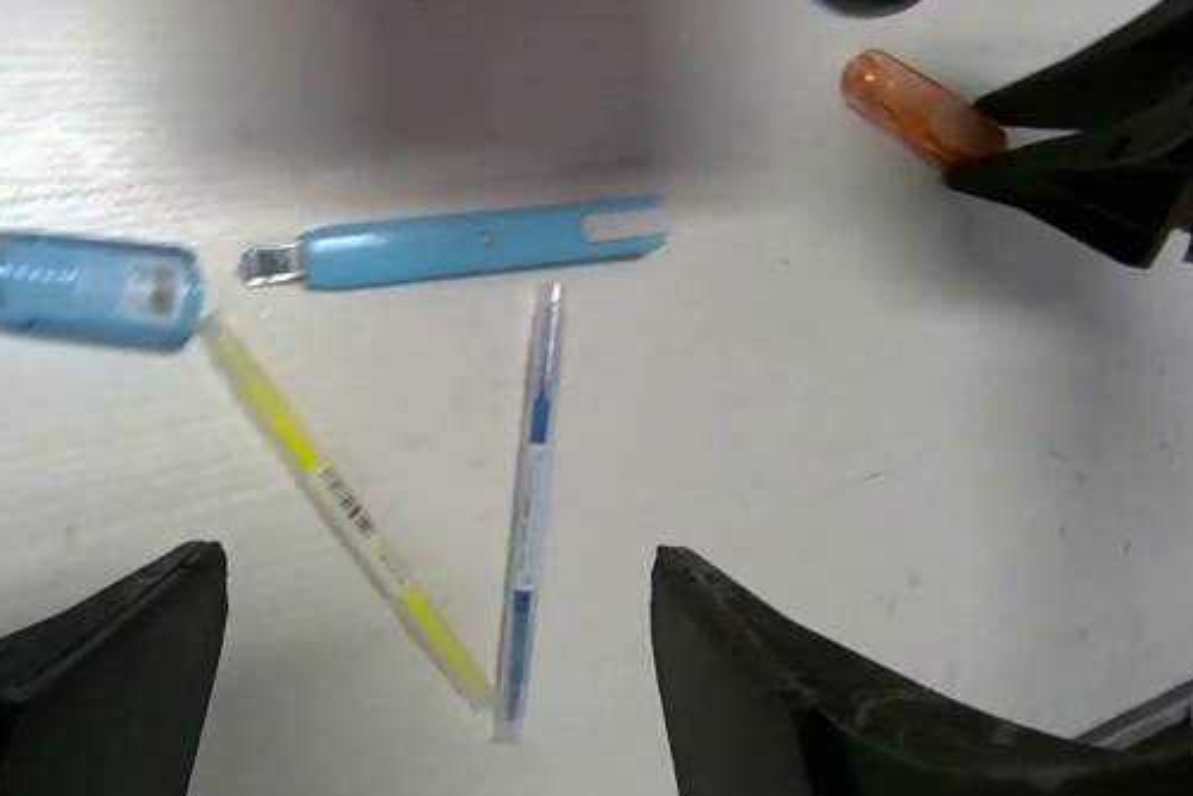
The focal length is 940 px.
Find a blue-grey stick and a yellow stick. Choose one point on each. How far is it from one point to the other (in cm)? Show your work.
Blue-grey stick: at (531, 504), depth ≈ 30.9 cm
Yellow stick: at (348, 512), depth ≈ 28.4 cm
Difference across the image ≈ 5.7 cm
Depth difference = 30.9 − 28.4 = 2.5 cm
Straight-line distance = √(difference across the image² + depth difference²) = √(5.7² + 2.5²) = 6.2 cm
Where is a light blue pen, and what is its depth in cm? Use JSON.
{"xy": [474, 241], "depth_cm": 28.8}
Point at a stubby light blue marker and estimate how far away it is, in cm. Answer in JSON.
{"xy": [15, 279], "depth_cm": 23.2}
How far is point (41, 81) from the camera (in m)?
0.24
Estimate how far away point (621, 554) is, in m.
0.33
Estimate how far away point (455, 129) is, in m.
0.29
